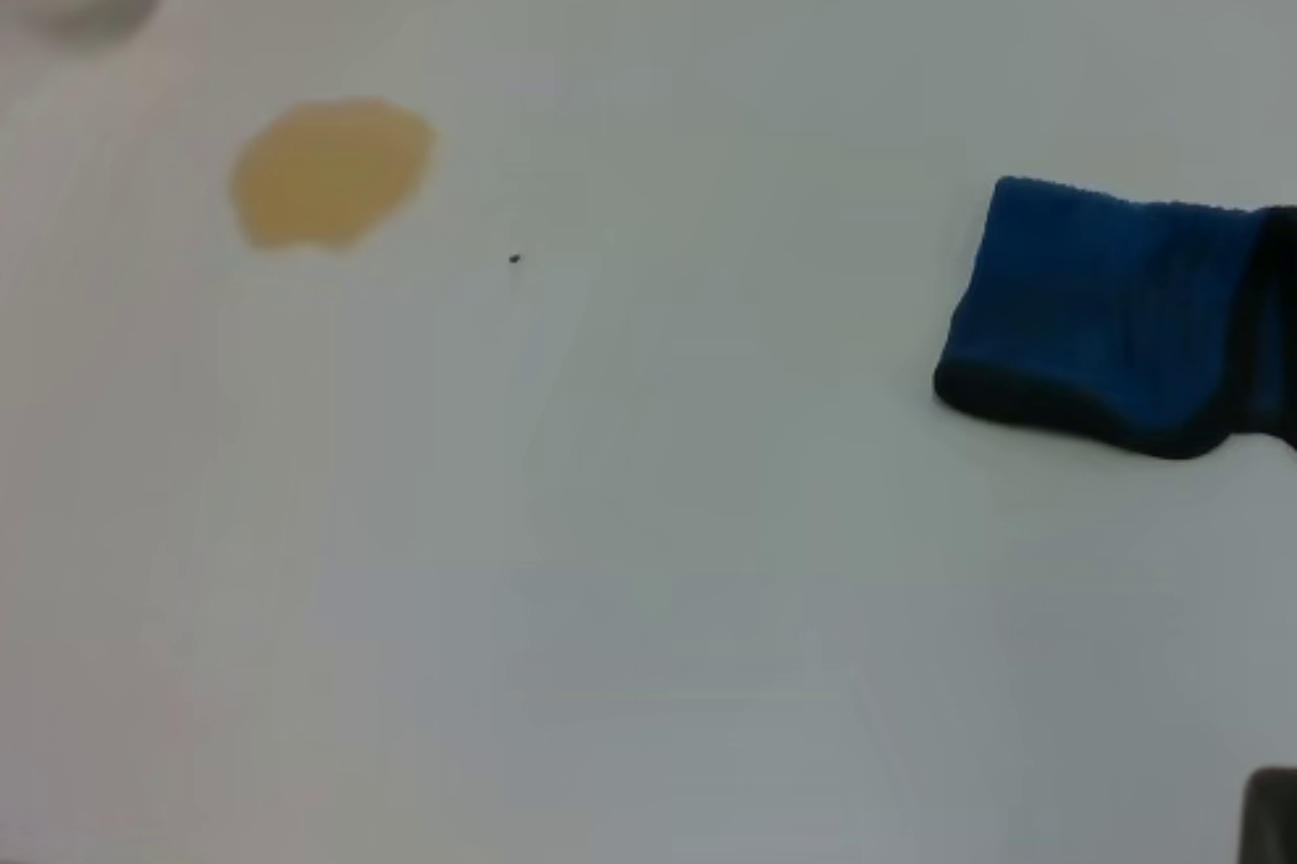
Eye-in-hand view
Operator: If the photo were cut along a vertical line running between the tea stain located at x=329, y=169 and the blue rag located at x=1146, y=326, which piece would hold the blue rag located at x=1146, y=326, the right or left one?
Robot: right
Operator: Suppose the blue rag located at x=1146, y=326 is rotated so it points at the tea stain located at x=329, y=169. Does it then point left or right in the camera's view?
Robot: left
